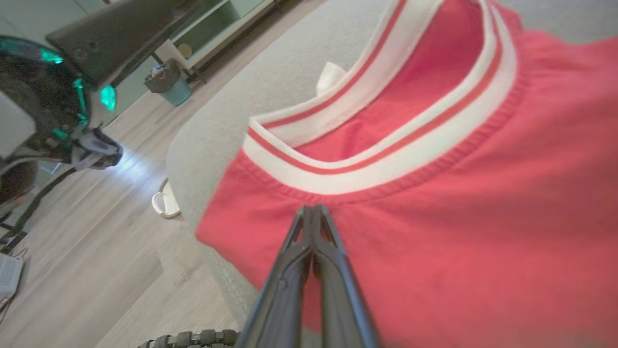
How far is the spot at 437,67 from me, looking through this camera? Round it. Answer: 0.12 m
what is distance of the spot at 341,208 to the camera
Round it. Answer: 0.10 m
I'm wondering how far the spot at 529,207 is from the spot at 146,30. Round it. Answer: 0.17 m
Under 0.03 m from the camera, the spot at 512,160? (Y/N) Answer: N
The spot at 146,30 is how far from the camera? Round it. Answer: 0.11 m
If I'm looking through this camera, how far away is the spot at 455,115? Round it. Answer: 0.08 m
